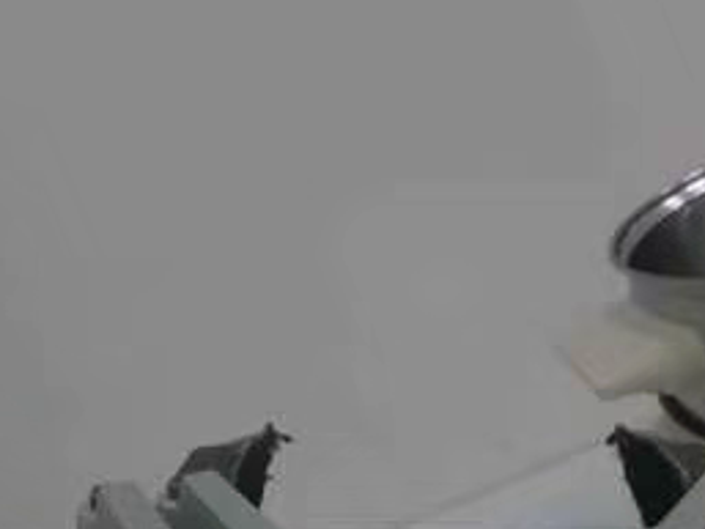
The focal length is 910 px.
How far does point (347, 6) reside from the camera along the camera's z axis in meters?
0.671

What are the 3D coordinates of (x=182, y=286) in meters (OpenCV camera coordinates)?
(-0.131, 0.017, 0.709)

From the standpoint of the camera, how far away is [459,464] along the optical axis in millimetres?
745

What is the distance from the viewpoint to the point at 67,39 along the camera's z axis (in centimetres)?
67.0

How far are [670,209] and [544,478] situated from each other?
33.0 cm

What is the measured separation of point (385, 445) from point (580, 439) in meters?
0.162

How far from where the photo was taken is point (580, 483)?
693 millimetres

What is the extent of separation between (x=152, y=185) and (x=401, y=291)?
0.685ft

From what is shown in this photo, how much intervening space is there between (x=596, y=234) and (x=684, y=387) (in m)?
0.369

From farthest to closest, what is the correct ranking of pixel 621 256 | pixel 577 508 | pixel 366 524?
pixel 366 524
pixel 577 508
pixel 621 256

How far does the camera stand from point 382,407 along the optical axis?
0.733m

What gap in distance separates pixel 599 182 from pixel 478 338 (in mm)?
156

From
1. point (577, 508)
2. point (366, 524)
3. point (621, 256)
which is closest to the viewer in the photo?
point (621, 256)

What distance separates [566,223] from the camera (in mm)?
706

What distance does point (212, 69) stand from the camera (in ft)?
2.223

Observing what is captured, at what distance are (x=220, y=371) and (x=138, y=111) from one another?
211 mm

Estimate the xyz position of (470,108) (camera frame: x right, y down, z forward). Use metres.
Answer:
(0.091, -0.120, 0.687)

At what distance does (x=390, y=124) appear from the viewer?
68.9 cm

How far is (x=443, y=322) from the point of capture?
0.720 metres

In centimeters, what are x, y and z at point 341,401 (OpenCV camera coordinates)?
(-0.8, 11.0, 73.2)

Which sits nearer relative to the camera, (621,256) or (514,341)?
(621,256)

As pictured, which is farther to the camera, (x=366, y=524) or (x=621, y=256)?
(x=366, y=524)
